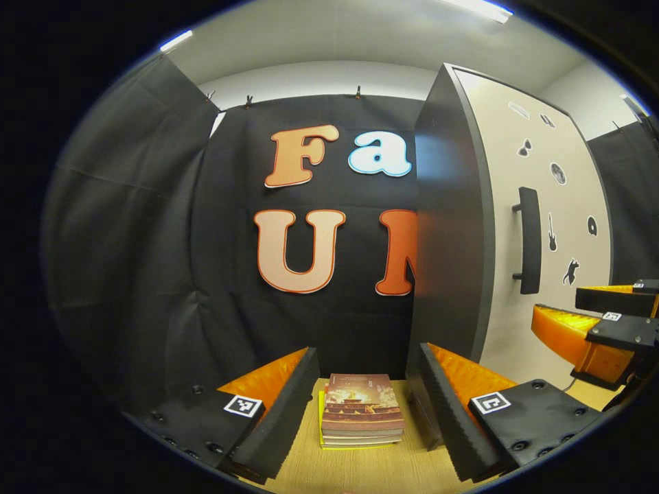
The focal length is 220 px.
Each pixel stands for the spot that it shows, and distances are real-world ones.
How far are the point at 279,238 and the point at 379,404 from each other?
2.128ft

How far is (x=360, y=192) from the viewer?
2.416 ft

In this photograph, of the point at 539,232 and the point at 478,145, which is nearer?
the point at 539,232

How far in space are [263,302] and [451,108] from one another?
2.773 feet

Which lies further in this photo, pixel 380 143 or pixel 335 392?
pixel 380 143

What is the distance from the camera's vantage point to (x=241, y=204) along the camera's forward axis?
80.1cm

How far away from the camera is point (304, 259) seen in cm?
74.5

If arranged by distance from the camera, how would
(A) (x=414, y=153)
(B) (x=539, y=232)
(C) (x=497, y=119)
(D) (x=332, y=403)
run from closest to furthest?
(B) (x=539, y=232), (C) (x=497, y=119), (D) (x=332, y=403), (A) (x=414, y=153)

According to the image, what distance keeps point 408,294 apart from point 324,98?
1.011 m

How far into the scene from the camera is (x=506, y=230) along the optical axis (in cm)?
20.5

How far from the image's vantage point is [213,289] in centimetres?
76.4

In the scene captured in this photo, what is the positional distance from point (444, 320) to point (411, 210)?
482mm

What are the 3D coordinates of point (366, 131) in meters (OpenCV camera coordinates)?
(0.130, -0.522, 0.750)

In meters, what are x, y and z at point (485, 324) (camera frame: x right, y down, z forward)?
(0.189, 0.110, 0.205)

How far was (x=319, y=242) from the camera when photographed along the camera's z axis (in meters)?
0.736

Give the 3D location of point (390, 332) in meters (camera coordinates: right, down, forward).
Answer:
(0.202, 0.335, 0.680)

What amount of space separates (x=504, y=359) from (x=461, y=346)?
76 millimetres

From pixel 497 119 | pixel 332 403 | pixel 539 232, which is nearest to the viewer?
pixel 539 232

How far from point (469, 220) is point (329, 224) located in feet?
1.698

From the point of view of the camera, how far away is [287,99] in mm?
818

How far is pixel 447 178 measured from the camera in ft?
1.089

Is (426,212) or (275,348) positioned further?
(275,348)

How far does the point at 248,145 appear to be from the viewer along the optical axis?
32.12 inches
